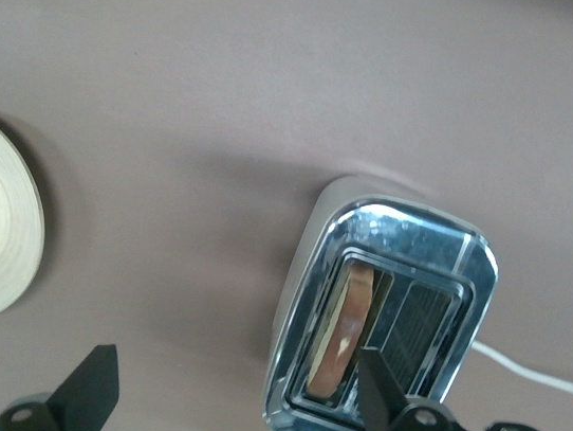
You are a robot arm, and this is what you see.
1. At what distance from the camera does the surface at (422, 177) appear? Tell me briefly.
Maybe 0.504 m.
2. Is the camera closer to the surface at (31, 15) than to the surface at (196, 394)?
Yes
3. In the actual world, the surface at (422, 177) is how far from the surface at (407, 271)? Tell me briefly.
That's roughly 0.199 m.
